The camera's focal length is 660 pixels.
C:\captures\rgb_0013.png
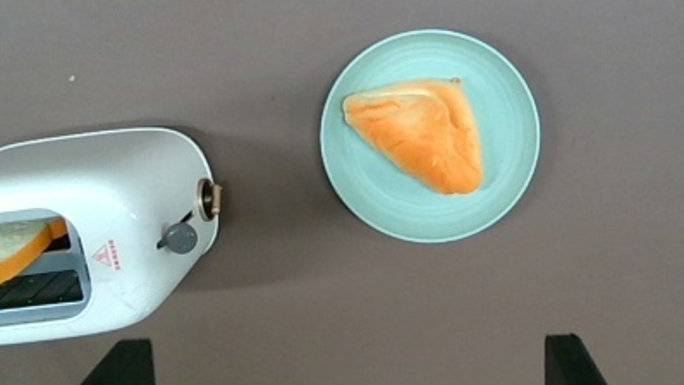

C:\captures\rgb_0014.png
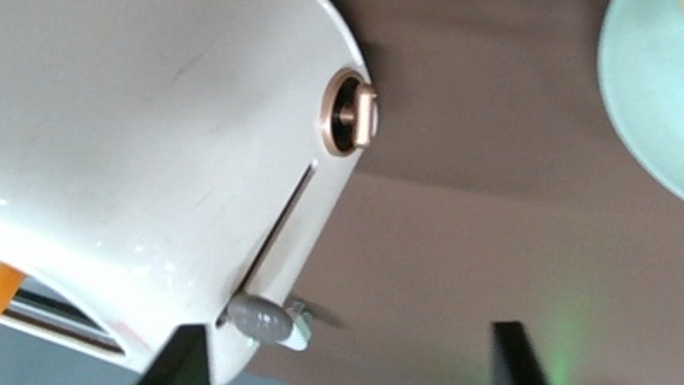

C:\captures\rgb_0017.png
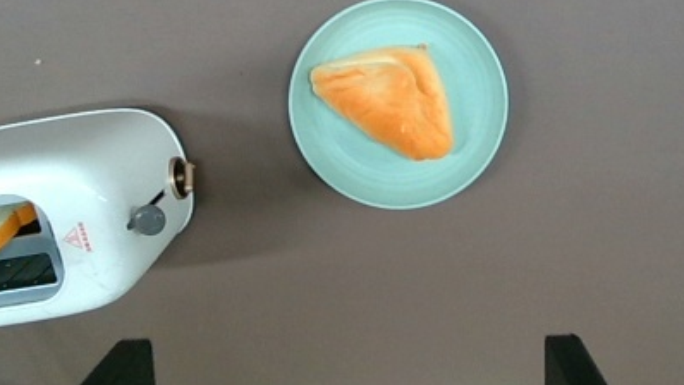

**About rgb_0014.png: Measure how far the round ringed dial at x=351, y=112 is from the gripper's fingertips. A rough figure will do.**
about 15 cm

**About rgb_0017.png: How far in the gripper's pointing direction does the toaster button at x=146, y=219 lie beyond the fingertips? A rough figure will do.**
about 34 cm

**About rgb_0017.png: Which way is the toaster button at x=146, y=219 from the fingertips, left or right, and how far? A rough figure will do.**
18 cm left

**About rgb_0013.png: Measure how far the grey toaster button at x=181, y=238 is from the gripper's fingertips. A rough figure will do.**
about 38 cm

